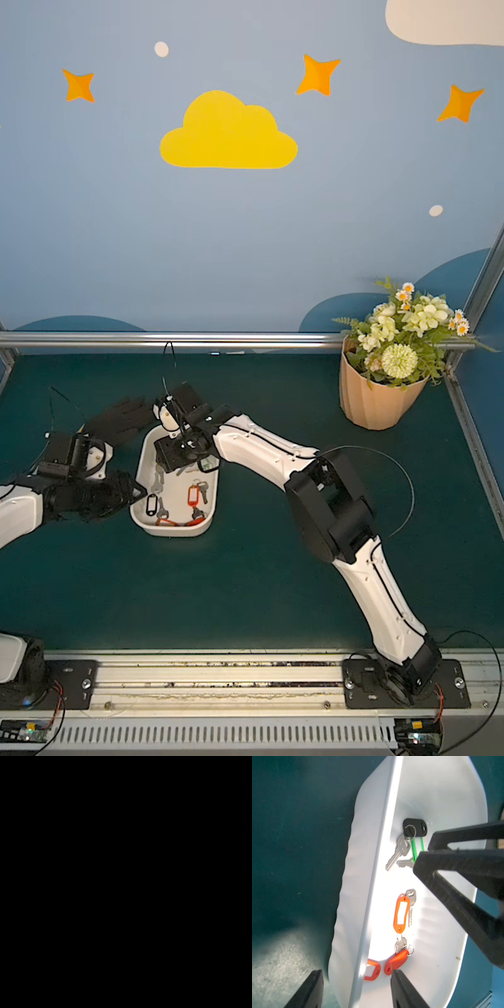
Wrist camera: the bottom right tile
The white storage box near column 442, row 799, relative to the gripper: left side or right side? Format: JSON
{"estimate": "right"}
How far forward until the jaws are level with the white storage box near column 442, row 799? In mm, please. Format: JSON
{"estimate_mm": 109}
